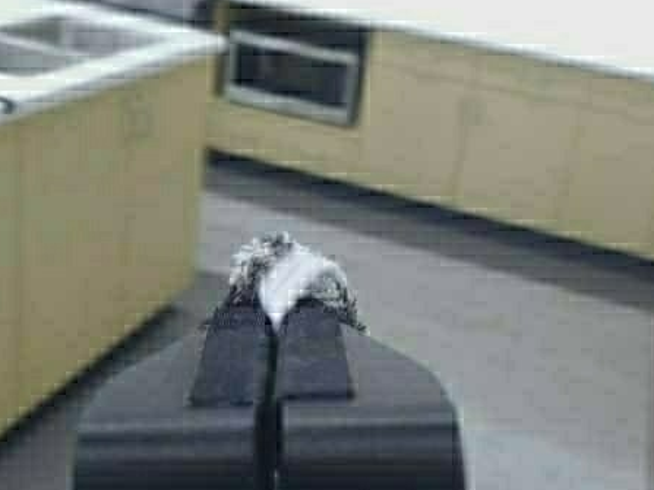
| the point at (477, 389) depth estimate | 2.71 metres |
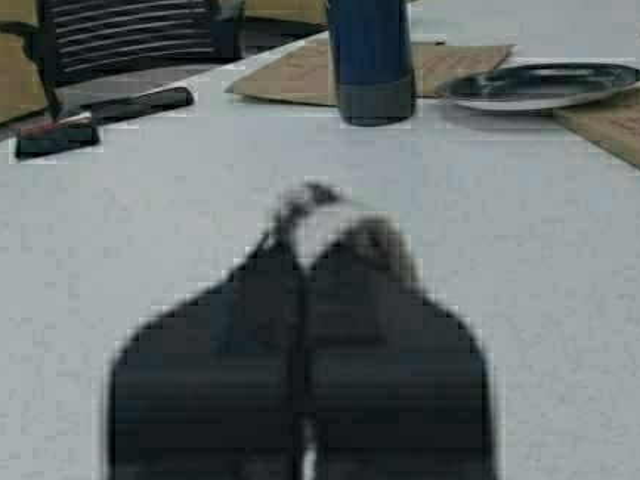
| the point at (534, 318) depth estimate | 0.61 metres |
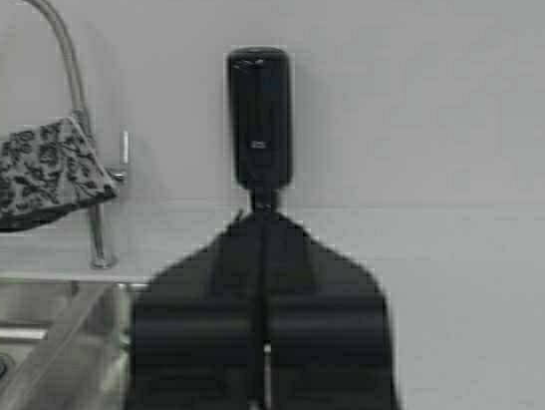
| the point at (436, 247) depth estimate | 1.12 metres |
